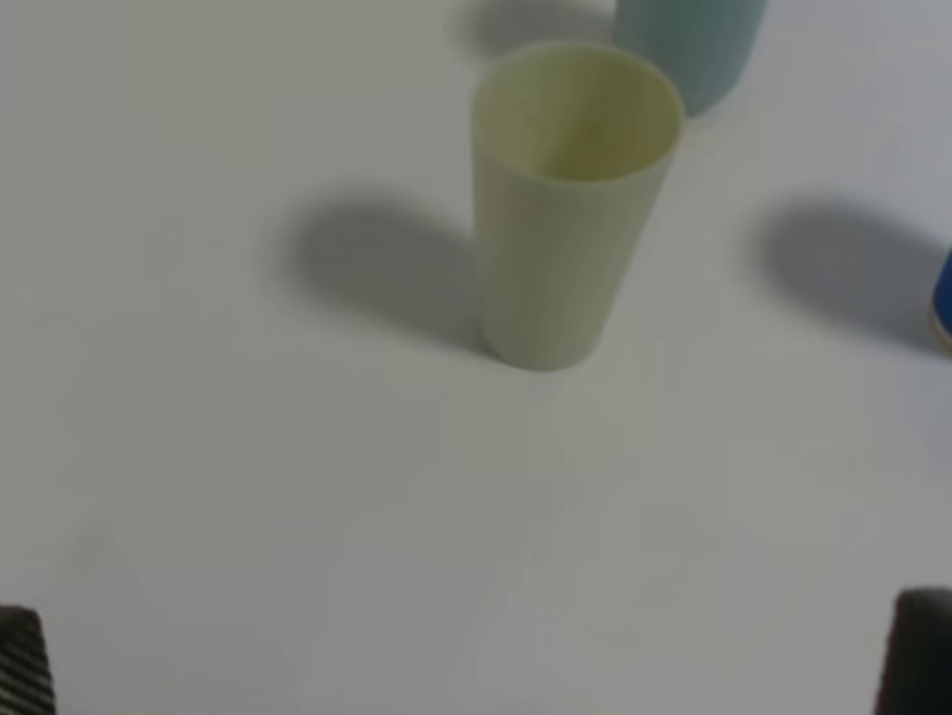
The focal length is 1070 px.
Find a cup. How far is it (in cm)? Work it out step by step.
Position in the image: (575, 123)
Edges: (577, 43), (577, 360)
Apparent size = 360 - 43 = 317 px
Physical size ~ 10.4 cm
Depth = focal length * physical size / apparent size = 1070 * 10.4 / 317 = 35.1 cm
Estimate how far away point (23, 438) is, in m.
0.35
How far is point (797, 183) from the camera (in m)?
0.43
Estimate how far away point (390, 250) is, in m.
0.41
